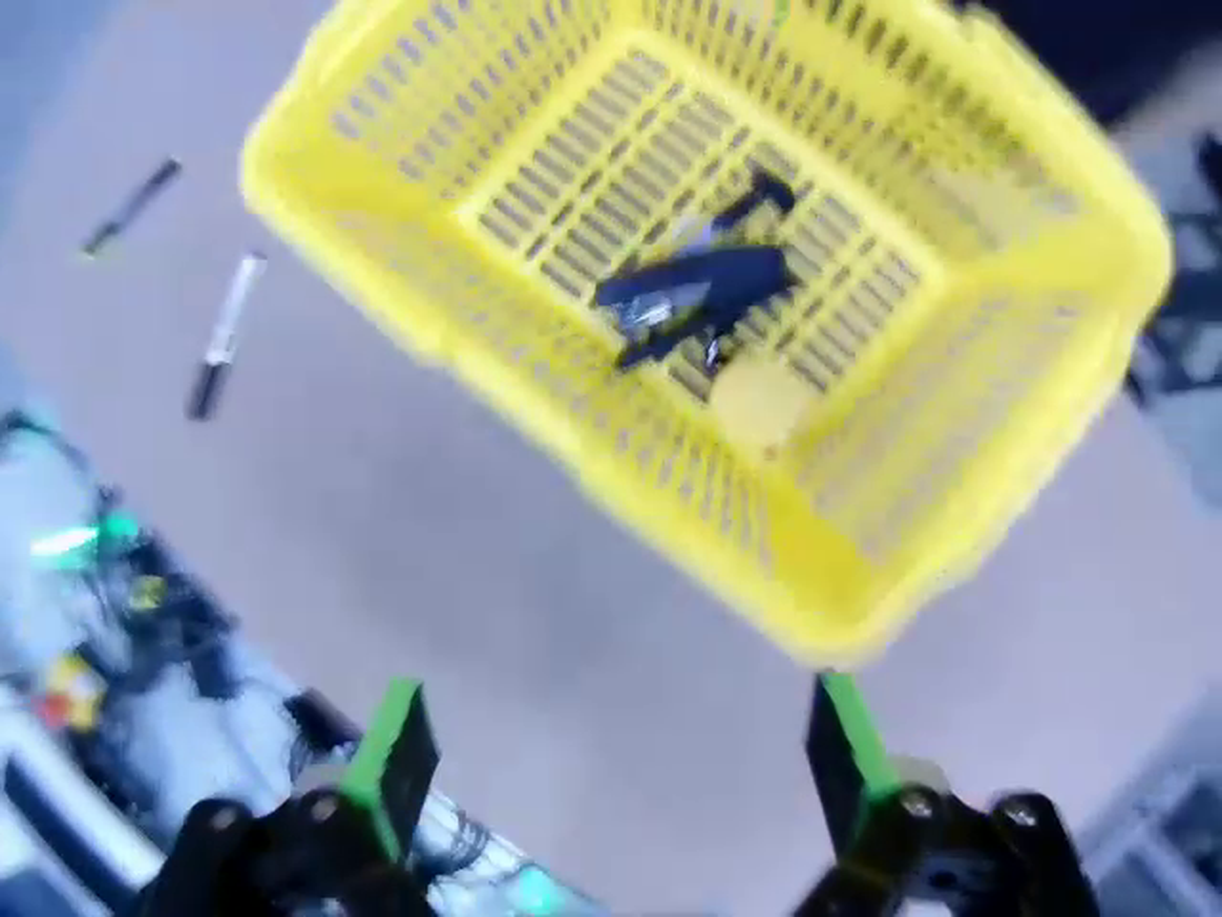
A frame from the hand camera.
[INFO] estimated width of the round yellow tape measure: 5.8 centimetres
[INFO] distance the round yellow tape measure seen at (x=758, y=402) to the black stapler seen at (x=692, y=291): 8.8 centimetres
